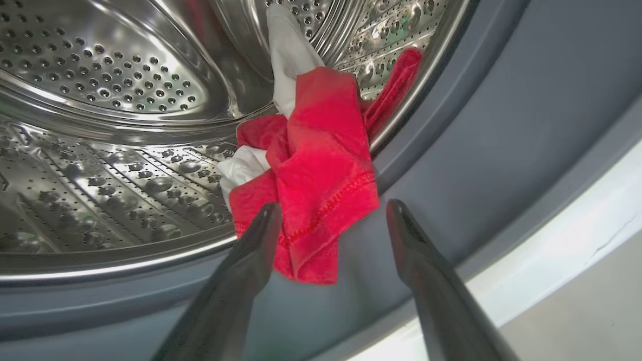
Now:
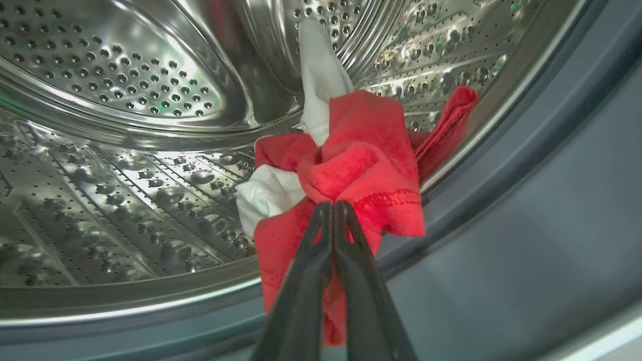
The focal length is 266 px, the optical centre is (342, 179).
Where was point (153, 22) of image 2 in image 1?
[133, 21]
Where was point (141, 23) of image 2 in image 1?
[123, 24]
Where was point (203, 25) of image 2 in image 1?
[180, 21]
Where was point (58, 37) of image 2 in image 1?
[43, 41]
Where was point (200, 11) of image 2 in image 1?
[176, 7]
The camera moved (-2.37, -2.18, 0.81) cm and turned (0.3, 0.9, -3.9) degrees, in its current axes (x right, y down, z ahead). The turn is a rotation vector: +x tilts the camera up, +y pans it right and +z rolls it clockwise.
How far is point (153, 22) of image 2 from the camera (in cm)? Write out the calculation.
Match in image 1: (133, 21)
Lens distortion: too large to triangulate
Depth by eye: about 26.3 cm
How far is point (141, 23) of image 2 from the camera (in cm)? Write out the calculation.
Match in image 1: (123, 24)
Lens distortion: too large to triangulate
Depth by eye: about 25.8 cm
